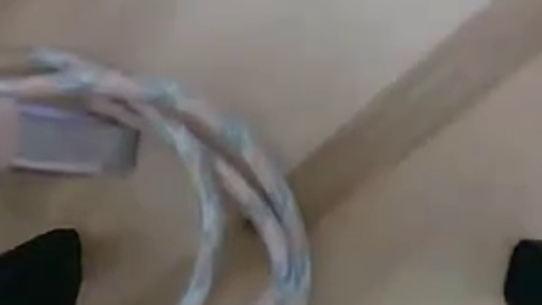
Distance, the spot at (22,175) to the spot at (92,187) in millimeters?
~12 mm.
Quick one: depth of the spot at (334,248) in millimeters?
~103 mm.
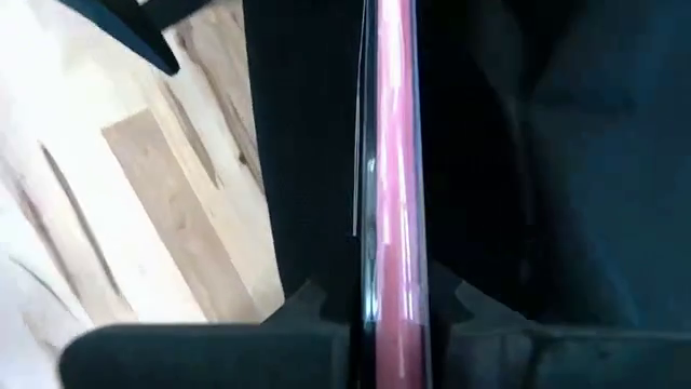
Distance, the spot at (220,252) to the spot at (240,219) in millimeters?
~34 mm.
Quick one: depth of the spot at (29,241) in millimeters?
~290 mm.
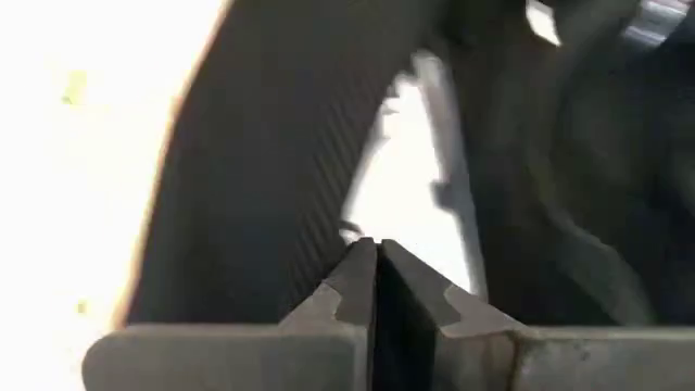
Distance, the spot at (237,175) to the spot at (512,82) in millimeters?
~168 mm.
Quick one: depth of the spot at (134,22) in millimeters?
~186 mm.
